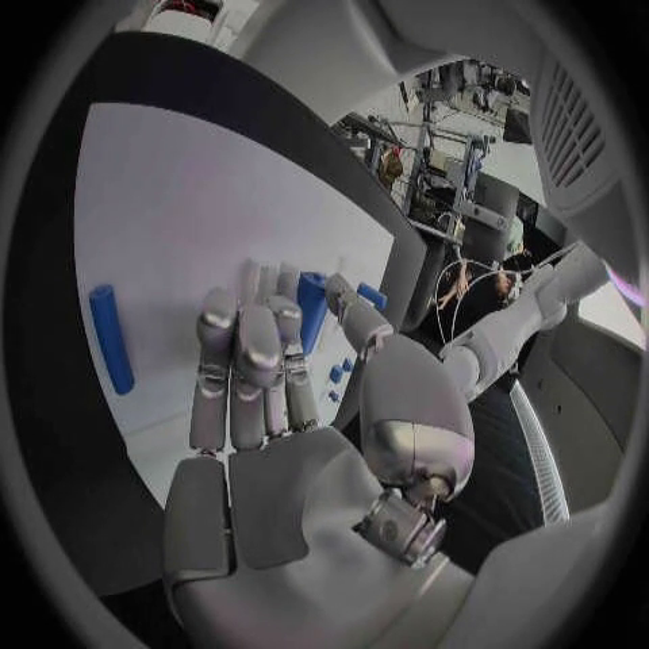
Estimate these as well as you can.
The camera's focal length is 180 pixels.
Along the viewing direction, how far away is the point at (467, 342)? Around 12.2 in.
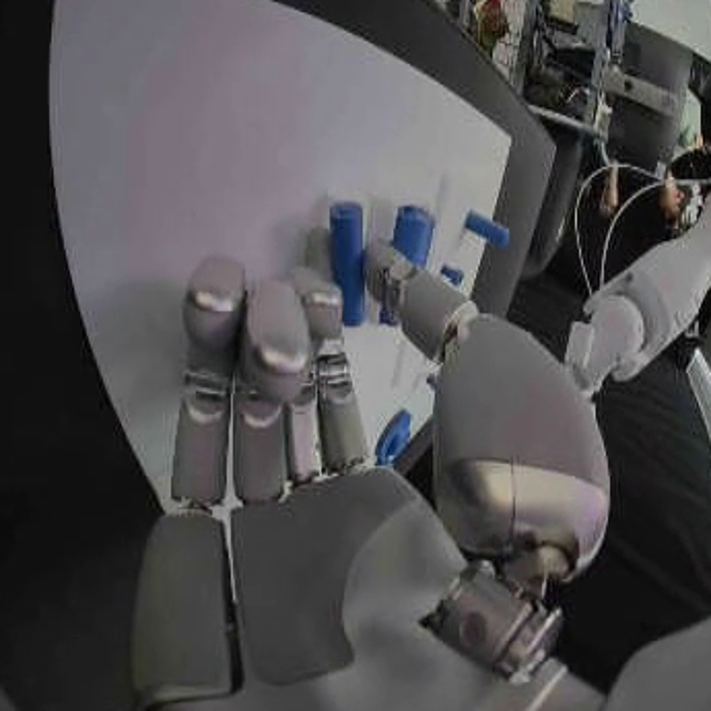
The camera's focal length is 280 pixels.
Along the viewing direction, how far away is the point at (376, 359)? Around 9.4 in.
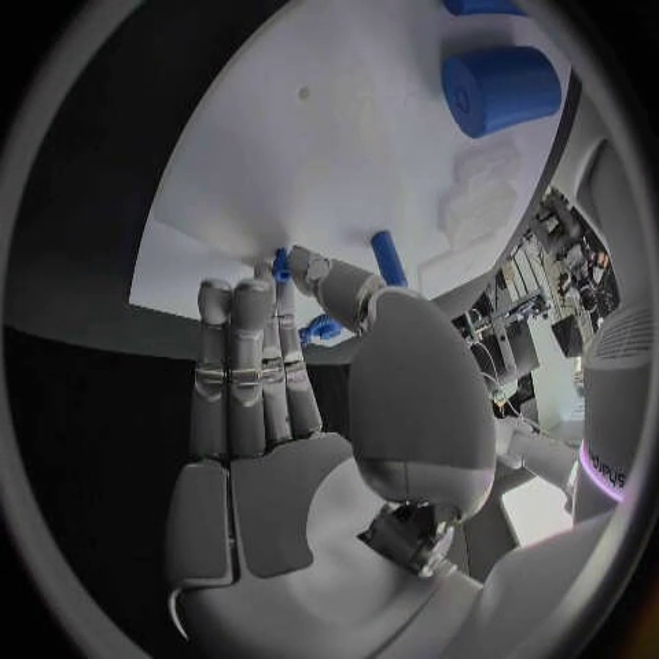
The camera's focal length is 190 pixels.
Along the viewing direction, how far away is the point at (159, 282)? Around 4.6 in.
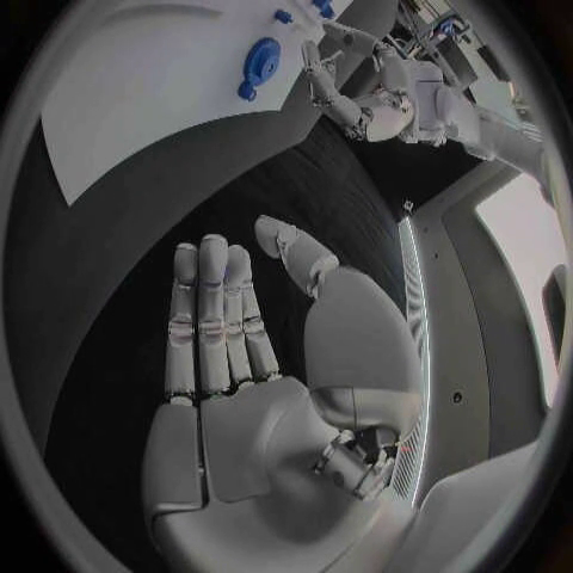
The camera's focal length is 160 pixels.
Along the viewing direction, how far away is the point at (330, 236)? Around 42.3 in.
